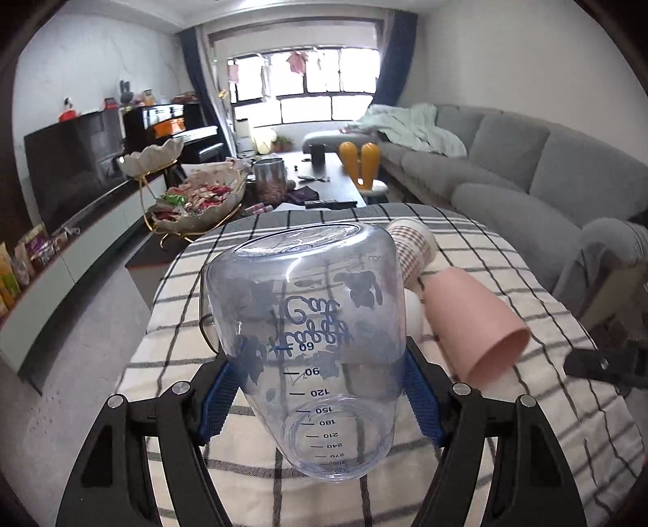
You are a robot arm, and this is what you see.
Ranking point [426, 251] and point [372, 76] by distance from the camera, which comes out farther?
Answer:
point [372, 76]
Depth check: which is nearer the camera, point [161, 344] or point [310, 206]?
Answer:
point [161, 344]
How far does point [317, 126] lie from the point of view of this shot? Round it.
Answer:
392 cm
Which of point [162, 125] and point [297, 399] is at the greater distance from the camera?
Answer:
point [162, 125]
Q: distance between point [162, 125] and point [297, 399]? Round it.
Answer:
250 cm
